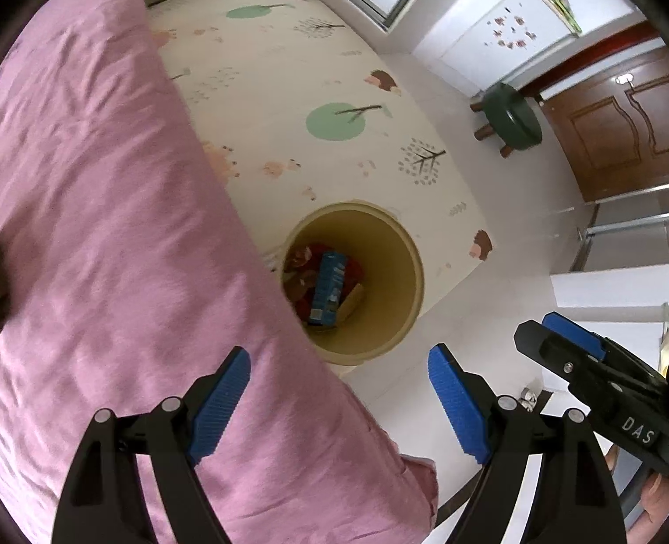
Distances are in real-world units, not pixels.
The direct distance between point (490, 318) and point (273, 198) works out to 91 centimeters.
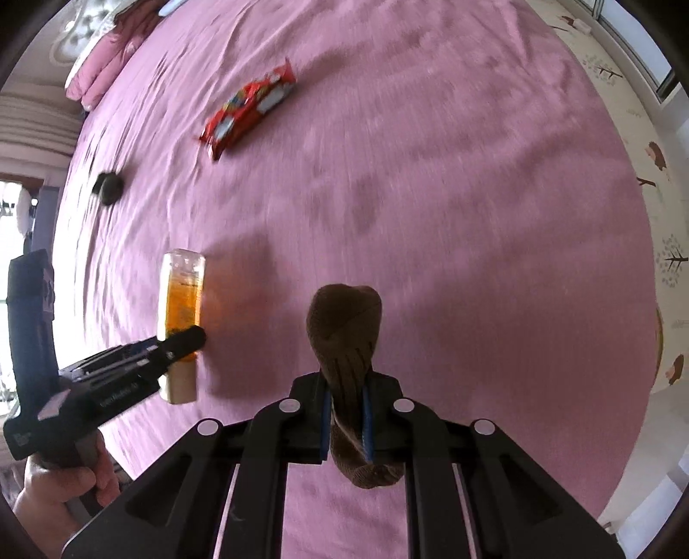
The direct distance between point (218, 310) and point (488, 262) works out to 19 centimeters.
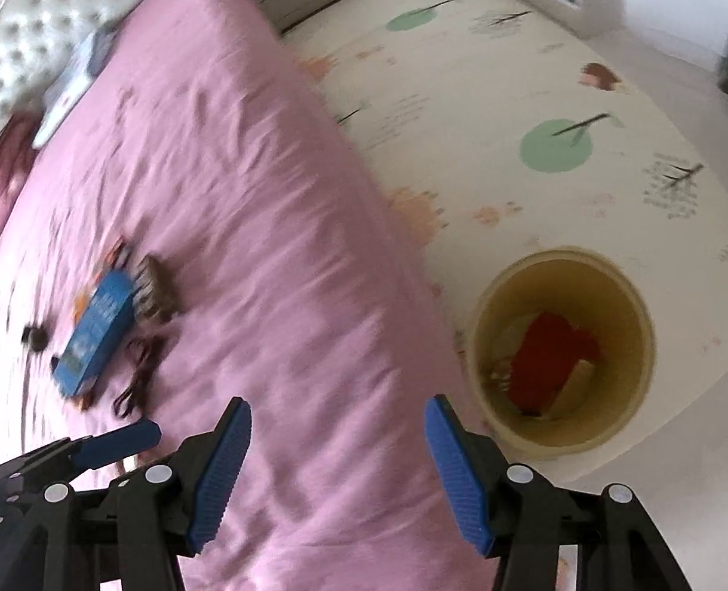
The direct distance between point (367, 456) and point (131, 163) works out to 57 centimeters.
